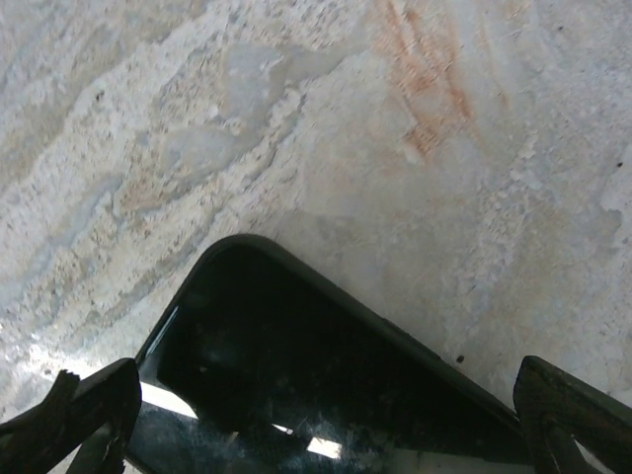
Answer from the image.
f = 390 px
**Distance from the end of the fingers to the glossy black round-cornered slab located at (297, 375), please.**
0.5 inches

